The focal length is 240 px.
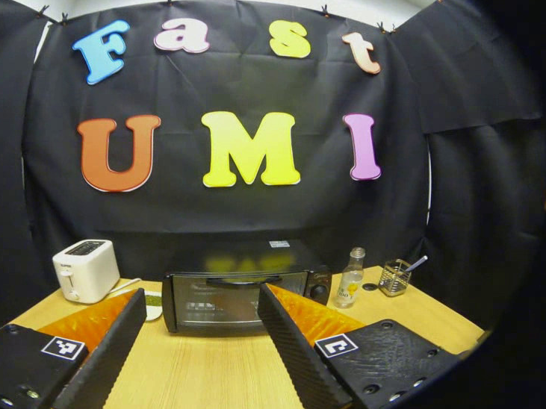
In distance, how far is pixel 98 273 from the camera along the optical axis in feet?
1.526

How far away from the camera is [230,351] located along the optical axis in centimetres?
38.4

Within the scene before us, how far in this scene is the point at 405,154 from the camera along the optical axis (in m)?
0.864

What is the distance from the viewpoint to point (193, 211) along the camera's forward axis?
2.309 ft

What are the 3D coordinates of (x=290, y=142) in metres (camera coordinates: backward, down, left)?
(-0.781, -0.231, -0.068)

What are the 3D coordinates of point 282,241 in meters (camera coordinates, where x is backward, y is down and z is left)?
(-0.580, 0.102, -0.027)

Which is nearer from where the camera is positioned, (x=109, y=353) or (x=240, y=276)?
(x=109, y=353)

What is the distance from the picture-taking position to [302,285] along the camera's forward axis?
0.419 metres

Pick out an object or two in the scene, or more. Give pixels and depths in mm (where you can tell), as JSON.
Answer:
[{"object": "bar handle", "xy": [237, 283], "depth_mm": 388}, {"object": "light wooden tabletop", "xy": [192, 377]}, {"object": "yellow label", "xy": [350, 279], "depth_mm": 524}]

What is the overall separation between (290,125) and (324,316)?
0.763 m

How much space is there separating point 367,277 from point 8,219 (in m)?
1.198

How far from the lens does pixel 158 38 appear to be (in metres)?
0.608

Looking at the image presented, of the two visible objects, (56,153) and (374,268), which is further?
(374,268)

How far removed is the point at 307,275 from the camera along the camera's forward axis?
41.5 centimetres

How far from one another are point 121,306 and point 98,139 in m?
0.745

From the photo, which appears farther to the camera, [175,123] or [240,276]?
[175,123]

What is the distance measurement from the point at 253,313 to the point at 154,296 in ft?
0.959

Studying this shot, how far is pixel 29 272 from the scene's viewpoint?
46.8cm
